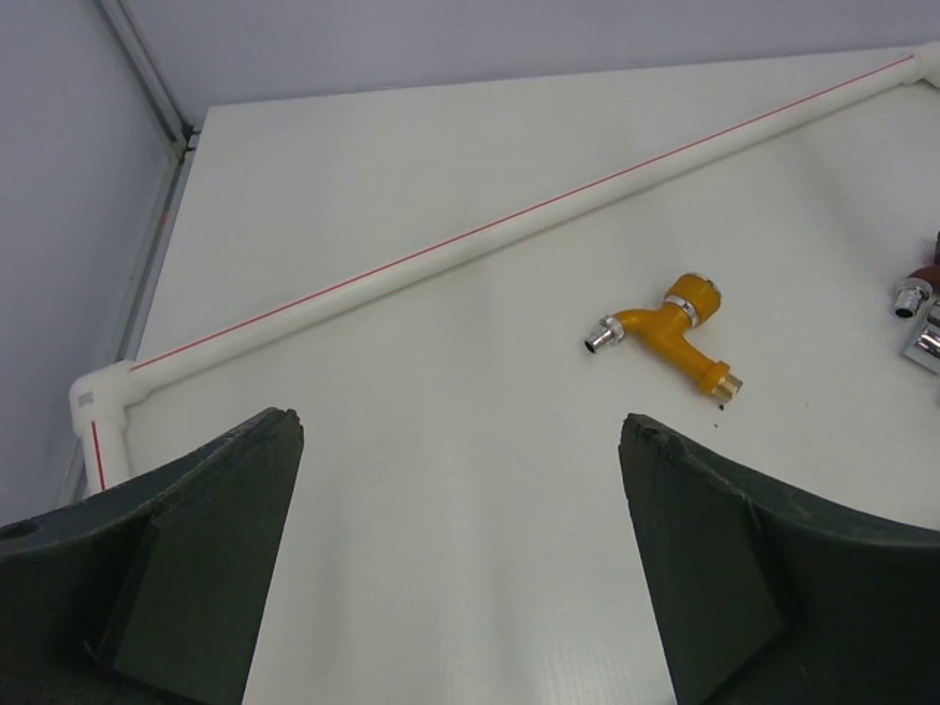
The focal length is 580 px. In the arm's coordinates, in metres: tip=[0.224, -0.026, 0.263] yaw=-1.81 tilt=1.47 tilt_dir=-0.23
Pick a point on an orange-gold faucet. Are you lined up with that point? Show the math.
Orange-gold faucet: pixel (693, 300)
Spot straight below the gripper: (484, 611)
Offset right in the picture ~ 0.165 m
Offset up in the picture ~ 0.211 m
Picture right, in the arm's axes = (cos(yaw), sin(yaw)) = (cos(-1.81), sin(-1.81)) = (-0.237, -0.972)
Picture up, in the arm's axes = (-sin(yaw), cos(yaw)) = (0.972, -0.237)
Move = offset right * picture right + offset up * picture up = 0.165 * (-0.237, -0.972) + 0.211 * (0.972, -0.237) = (0.166, -0.210) m
New position = tip + move = (0.224, -0.026) + (0.166, -0.210) = (0.390, -0.236) m
Distance to move = sqrt(0.166**2 + (-0.210)**2) = 0.268 m
Lined up (within 0.02 m)? 0.268 >= 0.02, so no
